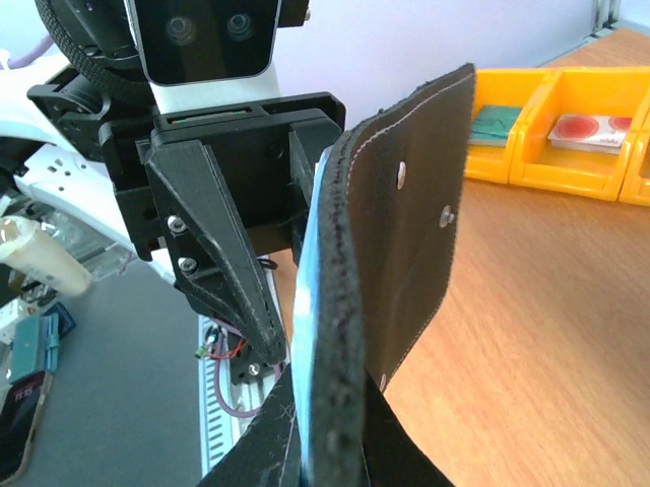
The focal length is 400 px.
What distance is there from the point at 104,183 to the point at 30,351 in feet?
1.359

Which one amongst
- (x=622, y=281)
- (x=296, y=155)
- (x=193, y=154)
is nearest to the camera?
(x=193, y=154)

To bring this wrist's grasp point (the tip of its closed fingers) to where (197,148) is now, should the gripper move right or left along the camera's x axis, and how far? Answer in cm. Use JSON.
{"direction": "left", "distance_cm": 4.4}

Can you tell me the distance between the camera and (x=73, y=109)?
25.3 cm

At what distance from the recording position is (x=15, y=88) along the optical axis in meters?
0.291

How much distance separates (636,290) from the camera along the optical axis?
399 mm

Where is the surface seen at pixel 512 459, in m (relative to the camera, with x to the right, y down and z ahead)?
(0.169, 0.194, 0.351)

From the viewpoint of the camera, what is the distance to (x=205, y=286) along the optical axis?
0.156 metres

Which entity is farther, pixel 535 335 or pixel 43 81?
pixel 535 335

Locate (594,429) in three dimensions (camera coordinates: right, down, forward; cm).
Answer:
(23.6, 16.4, 34.1)

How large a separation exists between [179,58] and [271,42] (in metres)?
0.033

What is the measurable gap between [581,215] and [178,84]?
1.604ft

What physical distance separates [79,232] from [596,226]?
1.006 meters

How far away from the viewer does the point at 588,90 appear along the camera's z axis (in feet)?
1.744

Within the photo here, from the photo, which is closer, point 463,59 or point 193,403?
point 193,403

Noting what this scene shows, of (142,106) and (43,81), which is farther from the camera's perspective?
(43,81)

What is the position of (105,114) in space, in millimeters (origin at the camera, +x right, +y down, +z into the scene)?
(-131, -76, 239)

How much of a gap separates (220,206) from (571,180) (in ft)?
1.568

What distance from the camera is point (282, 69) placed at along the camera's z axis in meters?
0.660

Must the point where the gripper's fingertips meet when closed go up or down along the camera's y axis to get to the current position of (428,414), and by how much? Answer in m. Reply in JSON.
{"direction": "down", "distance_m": 0.142}

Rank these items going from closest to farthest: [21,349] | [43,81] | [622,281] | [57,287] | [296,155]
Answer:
[296,155]
[43,81]
[622,281]
[21,349]
[57,287]

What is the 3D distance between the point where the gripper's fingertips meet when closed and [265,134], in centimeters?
9.9

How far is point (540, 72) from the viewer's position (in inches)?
21.82

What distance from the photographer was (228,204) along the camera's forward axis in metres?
0.131

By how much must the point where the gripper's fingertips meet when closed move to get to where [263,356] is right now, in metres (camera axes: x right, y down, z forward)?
(-0.018, 0.001, 0.026)

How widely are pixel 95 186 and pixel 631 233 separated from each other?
1.937 ft

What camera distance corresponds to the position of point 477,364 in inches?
16.27
